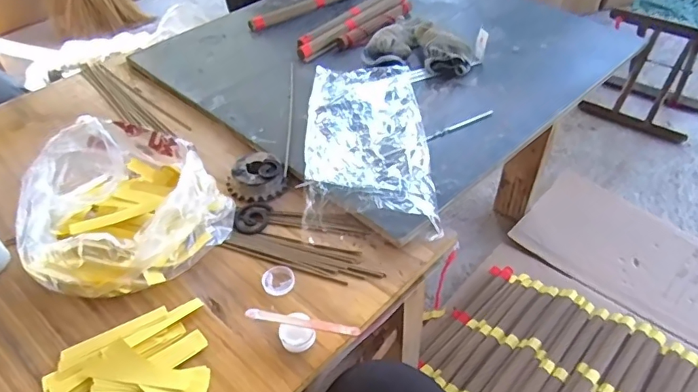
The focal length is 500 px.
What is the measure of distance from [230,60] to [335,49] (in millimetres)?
193

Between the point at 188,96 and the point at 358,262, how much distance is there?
0.442 meters

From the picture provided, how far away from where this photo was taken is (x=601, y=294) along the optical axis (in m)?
1.026

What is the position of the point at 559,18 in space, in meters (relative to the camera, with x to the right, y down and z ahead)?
(0.415, -0.347, 0.997)

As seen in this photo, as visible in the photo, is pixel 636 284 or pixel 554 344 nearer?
pixel 554 344

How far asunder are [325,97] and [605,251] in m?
0.734

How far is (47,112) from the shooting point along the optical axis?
2.779 feet

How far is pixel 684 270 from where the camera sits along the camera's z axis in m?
1.062

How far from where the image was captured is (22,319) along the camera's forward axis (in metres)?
0.547

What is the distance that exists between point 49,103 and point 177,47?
0.814ft

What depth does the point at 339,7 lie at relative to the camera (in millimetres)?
1065

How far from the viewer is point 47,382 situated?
48.8 cm

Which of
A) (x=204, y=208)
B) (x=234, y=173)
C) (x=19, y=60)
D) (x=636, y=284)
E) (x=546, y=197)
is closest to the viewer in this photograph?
(x=204, y=208)

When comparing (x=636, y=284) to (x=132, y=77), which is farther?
(x=636, y=284)

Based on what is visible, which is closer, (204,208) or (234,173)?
(204,208)

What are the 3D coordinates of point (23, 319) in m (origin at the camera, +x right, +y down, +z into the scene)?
(-0.362, 0.138, 0.547)

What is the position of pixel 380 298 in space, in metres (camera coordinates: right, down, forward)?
(0.036, 0.118, 0.558)

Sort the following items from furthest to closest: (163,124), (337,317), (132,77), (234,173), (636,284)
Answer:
(636,284)
(132,77)
(163,124)
(234,173)
(337,317)

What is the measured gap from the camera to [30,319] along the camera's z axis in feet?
1.791

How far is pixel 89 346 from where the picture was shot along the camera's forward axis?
20.18 inches

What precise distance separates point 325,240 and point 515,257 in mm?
639

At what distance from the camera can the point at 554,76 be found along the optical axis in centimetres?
88.2

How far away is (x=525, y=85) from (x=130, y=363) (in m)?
0.728
